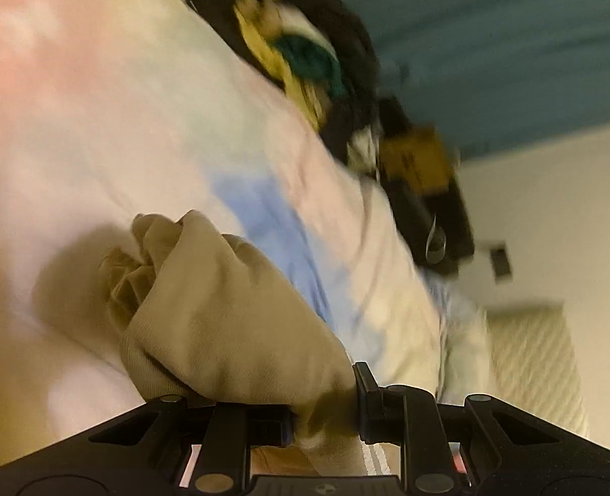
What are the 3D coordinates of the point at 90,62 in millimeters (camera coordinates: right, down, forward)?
(-211, -186, 291)

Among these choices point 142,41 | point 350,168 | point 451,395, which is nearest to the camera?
point 142,41

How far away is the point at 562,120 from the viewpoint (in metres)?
1.535

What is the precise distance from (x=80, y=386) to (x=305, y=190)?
0.439 meters

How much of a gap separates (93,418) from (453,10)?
1.685 m

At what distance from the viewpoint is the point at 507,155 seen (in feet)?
5.902

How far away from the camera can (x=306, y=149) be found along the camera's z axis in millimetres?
598

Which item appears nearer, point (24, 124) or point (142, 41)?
point (24, 124)

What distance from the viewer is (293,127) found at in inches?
23.05

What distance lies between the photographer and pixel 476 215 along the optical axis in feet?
5.782

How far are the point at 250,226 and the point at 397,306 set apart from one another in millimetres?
441

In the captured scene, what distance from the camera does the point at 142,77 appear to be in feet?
1.156

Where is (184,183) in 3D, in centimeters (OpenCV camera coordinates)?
(-12.1, -6.6, 36.0)

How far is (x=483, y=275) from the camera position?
5.406 ft

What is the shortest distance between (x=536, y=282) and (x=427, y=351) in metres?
0.949

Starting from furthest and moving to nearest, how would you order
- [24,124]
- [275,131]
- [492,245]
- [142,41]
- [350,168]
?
[492,245] → [350,168] → [275,131] → [142,41] → [24,124]

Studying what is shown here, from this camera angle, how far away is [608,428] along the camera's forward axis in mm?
1014

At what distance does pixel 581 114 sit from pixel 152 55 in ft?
6.615

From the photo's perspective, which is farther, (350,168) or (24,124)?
(350,168)

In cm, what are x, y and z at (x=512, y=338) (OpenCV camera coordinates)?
(87.0, 36.7, 136.6)

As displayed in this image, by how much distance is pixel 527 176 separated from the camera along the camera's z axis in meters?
1.661

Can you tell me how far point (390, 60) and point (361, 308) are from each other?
50.35 inches

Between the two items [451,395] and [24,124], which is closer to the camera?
[24,124]
